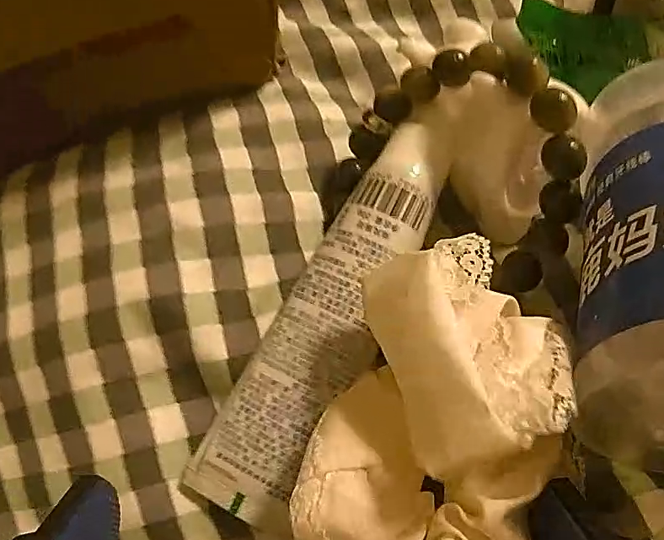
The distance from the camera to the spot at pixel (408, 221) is 5.2 inches.
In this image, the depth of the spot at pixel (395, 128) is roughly 5.7 inches.
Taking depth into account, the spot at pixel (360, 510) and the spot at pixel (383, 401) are 0.9 inches apart.
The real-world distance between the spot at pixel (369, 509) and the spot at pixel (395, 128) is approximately 4.0 inches.
